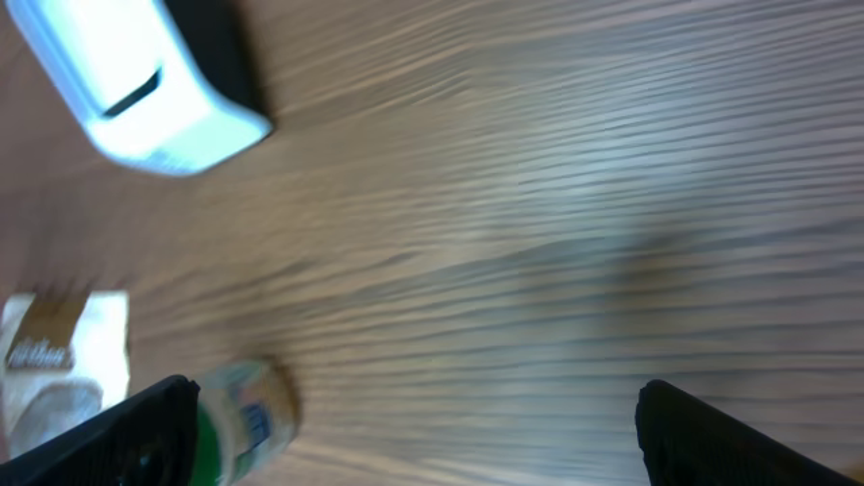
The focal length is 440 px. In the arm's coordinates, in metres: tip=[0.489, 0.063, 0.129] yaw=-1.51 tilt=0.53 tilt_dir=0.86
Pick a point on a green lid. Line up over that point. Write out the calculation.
Green lid: pixel (208, 459)
Spot straight below the gripper: (534, 293)
Offset right in the picture ≈ -0.152 m
Offset up in the picture ≈ -0.086 m
Picture right, in the arm's axes = (cos(yaw), sin(yaw)) = (cos(-1.51), sin(-1.51)) = (0.061, -0.998)
Picture up, in the arm's axes = (-sin(yaw), cos(yaw)) = (0.998, 0.061)
Move = offset right · picture right + offset up · picture up = -0.152 · (0.061, -0.998) + (-0.086) · (0.998, 0.061) = (-0.095, 0.146) m
Target = tip + move = (0.489, 0.063) + (-0.095, 0.146) = (0.394, 0.209) m
Distance to move = √((-0.095)² + 0.146²) = 0.174 m
Lined up before moving (within 0.02 m)? 0.174 ≥ 0.02, so no
